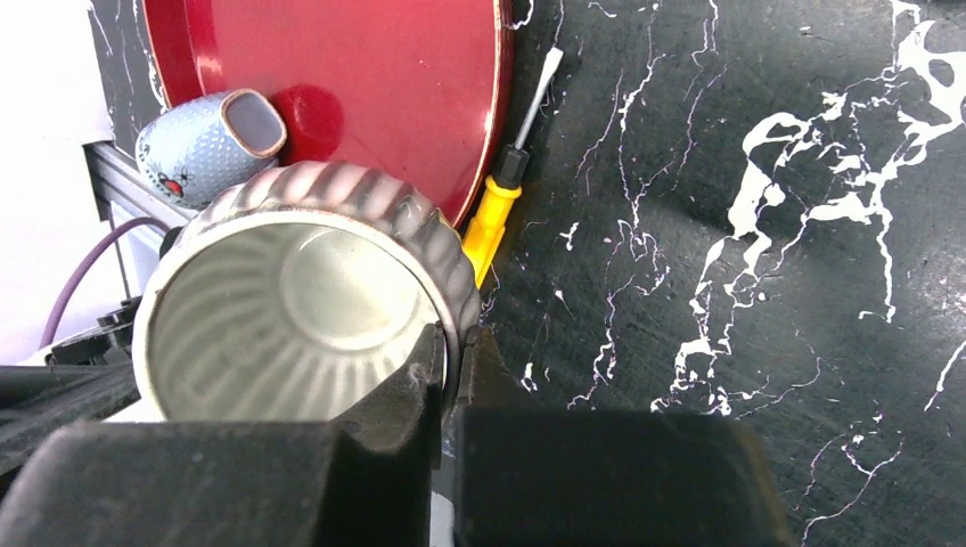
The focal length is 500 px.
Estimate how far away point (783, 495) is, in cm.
23.7
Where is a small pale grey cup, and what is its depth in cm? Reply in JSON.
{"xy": [212, 141], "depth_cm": 30.5}
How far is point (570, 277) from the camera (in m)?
0.262
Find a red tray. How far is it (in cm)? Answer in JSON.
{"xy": [381, 73], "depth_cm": 28.0}
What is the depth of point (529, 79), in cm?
23.6
